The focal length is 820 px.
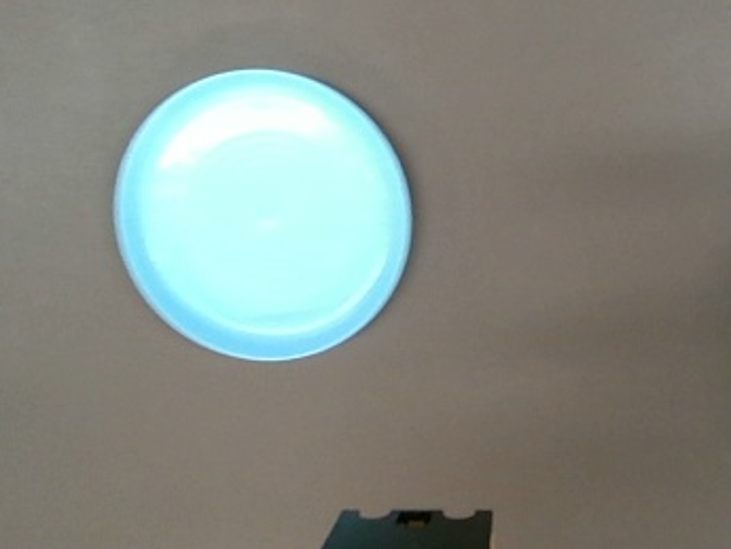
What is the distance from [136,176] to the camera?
0.55 metres

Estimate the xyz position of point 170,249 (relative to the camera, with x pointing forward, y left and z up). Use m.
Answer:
(0.565, 0.127, 0.015)

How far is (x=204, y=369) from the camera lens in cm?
58.2

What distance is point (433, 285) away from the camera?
559 millimetres

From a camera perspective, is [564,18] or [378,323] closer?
[564,18]

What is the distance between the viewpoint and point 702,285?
0.54 m

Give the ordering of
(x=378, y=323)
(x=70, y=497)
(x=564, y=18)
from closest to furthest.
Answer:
1. (x=564, y=18)
2. (x=378, y=323)
3. (x=70, y=497)

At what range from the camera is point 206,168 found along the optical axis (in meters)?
0.55

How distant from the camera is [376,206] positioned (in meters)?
0.54

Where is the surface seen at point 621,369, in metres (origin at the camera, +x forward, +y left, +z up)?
(0.558, -0.180, -0.067)

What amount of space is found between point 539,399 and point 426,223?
0.15m

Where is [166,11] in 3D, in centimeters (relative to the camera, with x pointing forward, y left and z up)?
(54.6, 12.2, 16.3)

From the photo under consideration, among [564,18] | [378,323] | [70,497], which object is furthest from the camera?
[70,497]

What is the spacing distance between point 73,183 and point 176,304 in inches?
4.01

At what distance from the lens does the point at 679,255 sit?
54.2 centimetres

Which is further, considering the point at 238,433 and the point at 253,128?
the point at 238,433

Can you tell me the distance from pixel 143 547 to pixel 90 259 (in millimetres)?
212

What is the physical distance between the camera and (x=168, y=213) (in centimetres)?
56.1

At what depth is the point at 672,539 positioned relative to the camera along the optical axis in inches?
22.63

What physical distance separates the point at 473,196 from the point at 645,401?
0.623 ft

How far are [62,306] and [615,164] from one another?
0.38m

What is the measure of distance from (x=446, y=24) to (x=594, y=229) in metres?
0.16

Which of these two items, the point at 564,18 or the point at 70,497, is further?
the point at 70,497
